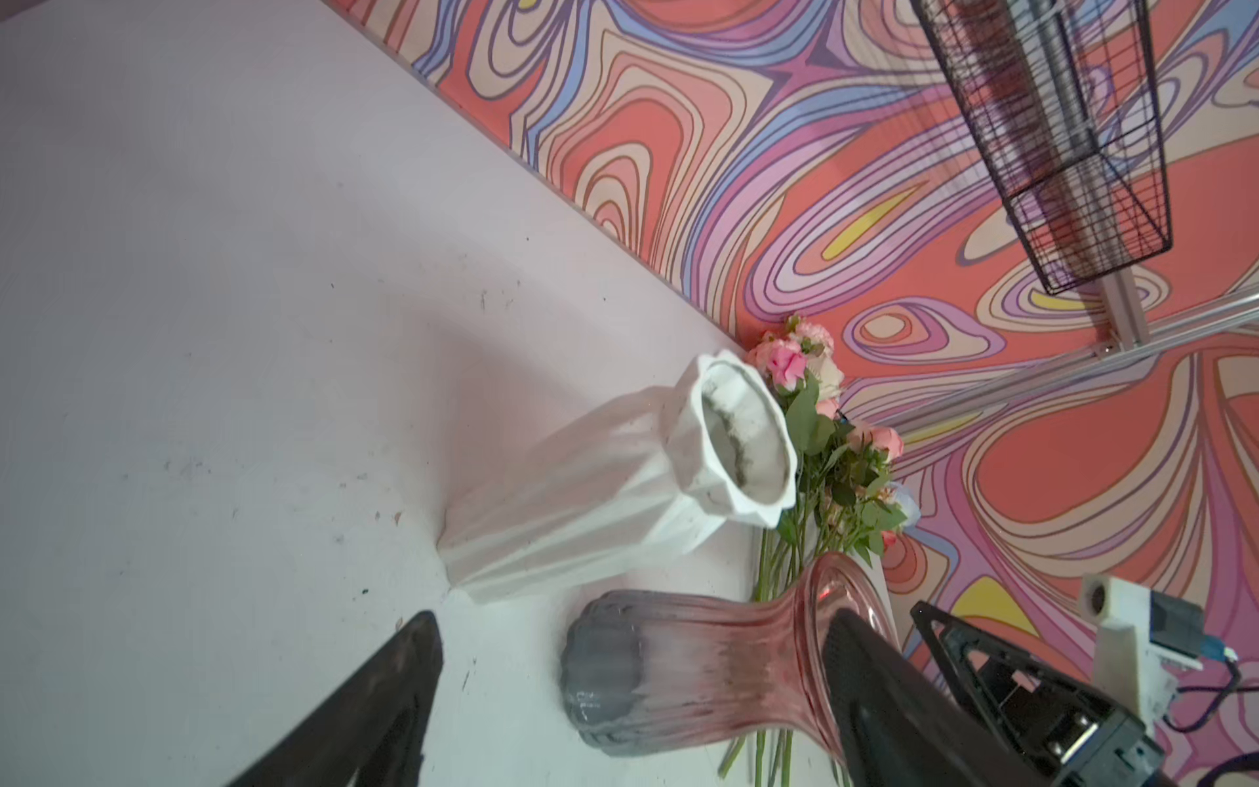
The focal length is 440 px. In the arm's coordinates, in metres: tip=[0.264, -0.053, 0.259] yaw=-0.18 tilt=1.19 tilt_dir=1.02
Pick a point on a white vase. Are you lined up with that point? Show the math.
White vase: at (679, 457)
Going straight down, the gripper lands at: (328, 678)
Offset right in the picture ≈ 0.053 m
Offset up in the picture ≈ 0.066 m
Picture right, in the arm's axes = (cos(yaw), sin(yaw)) = (cos(-0.18), sin(-0.18)) = (0.984, -0.179)
Picture up, in the arm's axes = (-sin(yaw), cos(yaw)) = (0.179, 0.984)
Move = offset right × picture right + offset up × picture up = 0.053 × (0.984, -0.179) + 0.066 × (0.179, 0.984) = (0.064, 0.055) m
New position = tip + move = (0.264, -0.053) + (0.064, 0.055) = (0.328, 0.002) m
Distance to move = √(0.064² + 0.055²) = 0.084 m
Lined up (within 0.02 m)? 0.084 ≥ 0.02, so no
